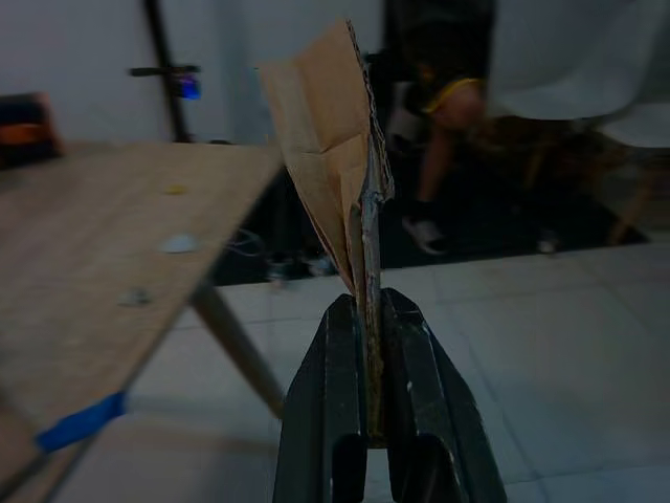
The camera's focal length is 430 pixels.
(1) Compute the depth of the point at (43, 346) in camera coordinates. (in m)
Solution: approximately 0.321 m
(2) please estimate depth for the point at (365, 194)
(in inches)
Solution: approximately 4.5 in
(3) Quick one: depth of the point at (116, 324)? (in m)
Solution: approximately 0.339 m
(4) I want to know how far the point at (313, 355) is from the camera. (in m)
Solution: approximately 0.082 m
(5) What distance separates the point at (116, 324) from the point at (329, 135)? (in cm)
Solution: approximately 28.6 cm
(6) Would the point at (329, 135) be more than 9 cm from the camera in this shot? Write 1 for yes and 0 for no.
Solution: 1
